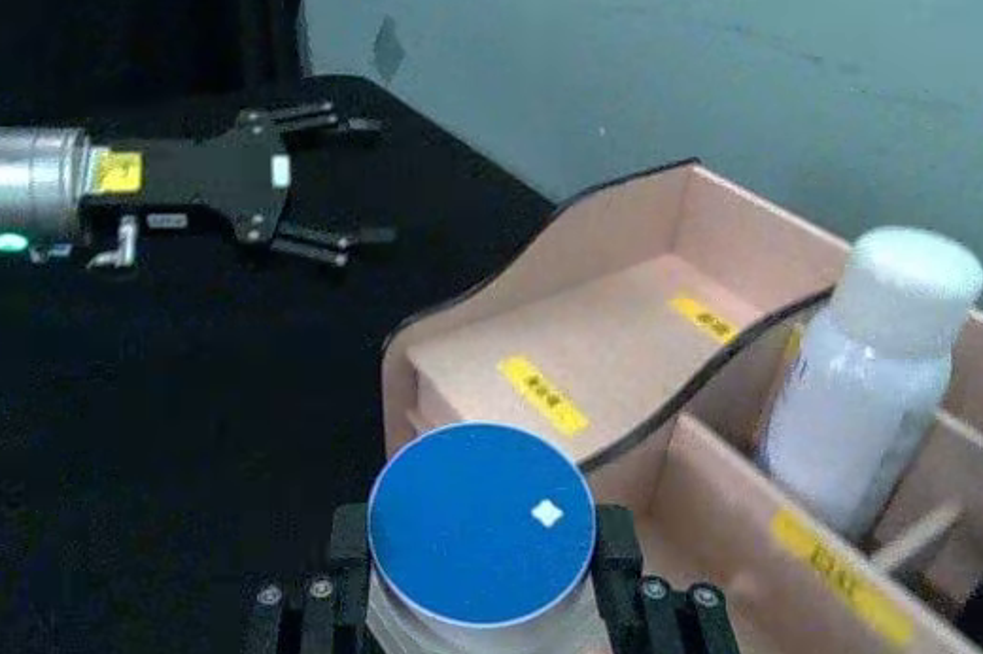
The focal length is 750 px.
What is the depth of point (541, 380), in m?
0.328
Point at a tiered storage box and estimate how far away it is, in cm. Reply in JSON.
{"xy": [605, 335], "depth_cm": 35.6}
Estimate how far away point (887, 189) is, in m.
0.396
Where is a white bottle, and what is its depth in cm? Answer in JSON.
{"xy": [870, 356], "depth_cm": 22.3}
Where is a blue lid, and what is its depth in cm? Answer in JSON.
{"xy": [479, 530], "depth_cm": 15.2}
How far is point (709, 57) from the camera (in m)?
0.465
